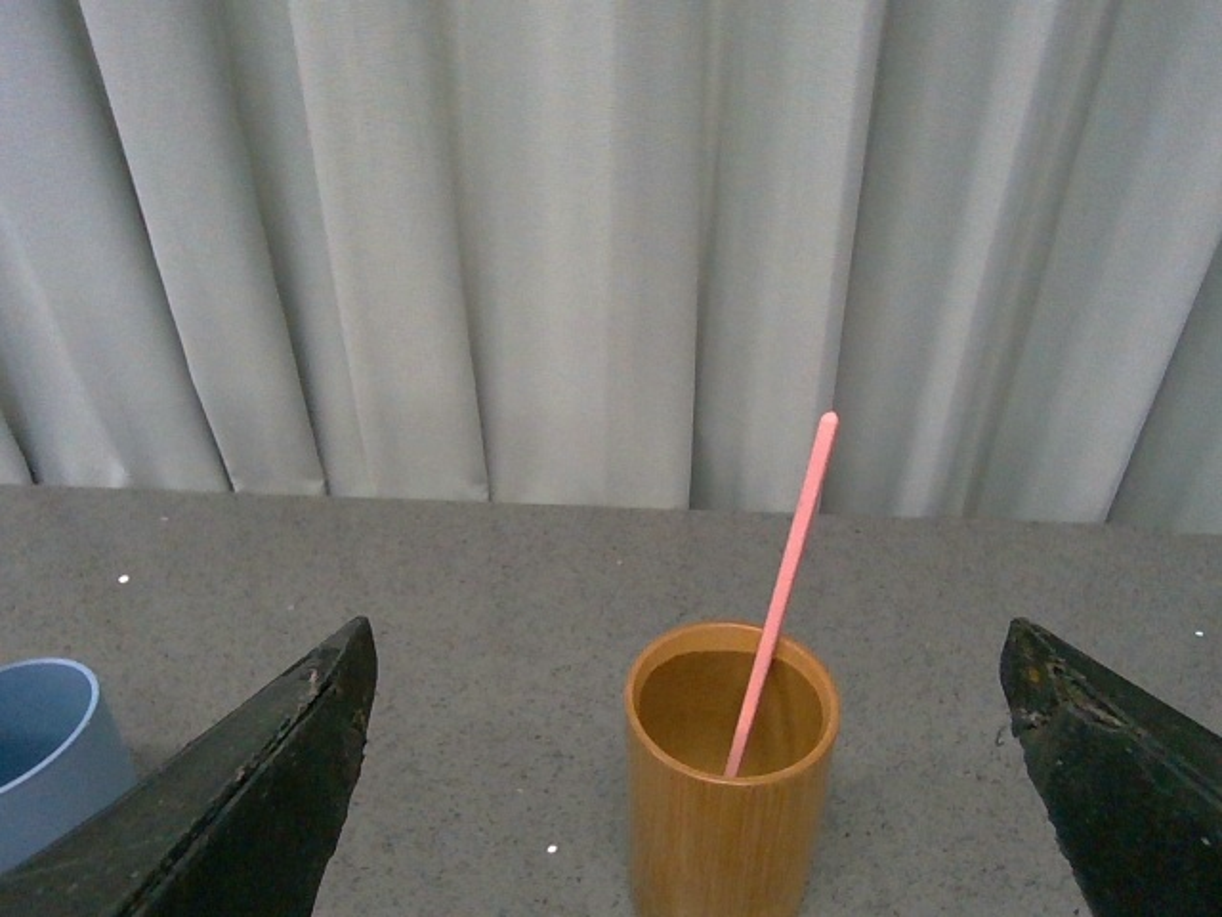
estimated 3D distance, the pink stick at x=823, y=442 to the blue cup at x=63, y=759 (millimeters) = 333
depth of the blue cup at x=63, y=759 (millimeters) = 305
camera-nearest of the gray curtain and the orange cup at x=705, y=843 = orange cup
